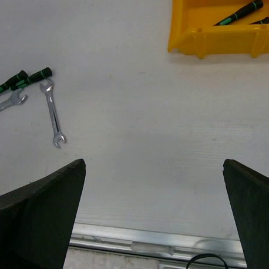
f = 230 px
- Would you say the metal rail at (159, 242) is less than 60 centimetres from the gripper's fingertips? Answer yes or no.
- Yes.
